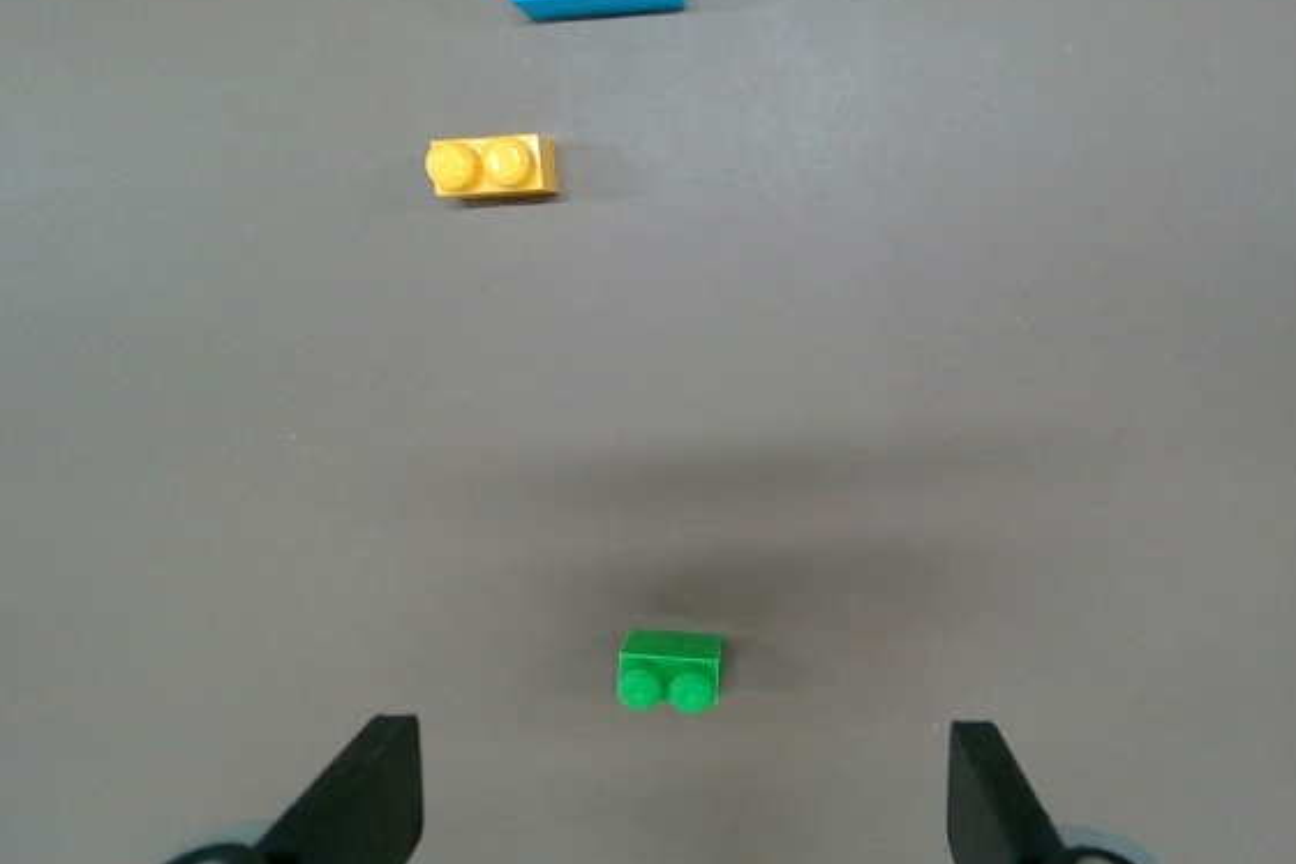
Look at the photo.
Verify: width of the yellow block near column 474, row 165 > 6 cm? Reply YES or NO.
NO
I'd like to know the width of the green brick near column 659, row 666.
4.3 cm
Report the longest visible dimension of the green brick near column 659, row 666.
6.1 cm
